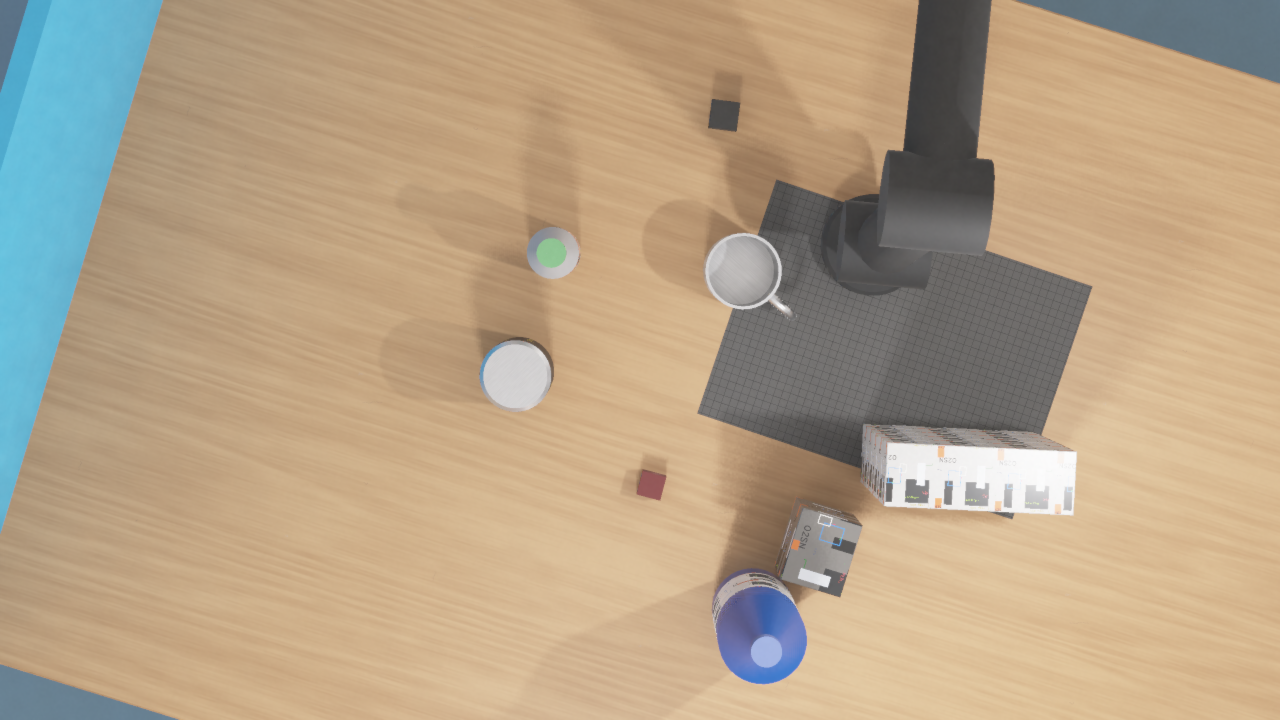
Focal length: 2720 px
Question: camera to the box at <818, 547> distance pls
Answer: 280 centimeters

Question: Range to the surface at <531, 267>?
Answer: 280 centimeters

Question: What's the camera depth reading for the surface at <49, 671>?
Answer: 293 centimeters

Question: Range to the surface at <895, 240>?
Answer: 230 centimeters

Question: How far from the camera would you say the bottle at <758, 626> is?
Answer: 265 centimeters

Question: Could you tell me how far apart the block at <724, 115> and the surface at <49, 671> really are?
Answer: 94 centimeters

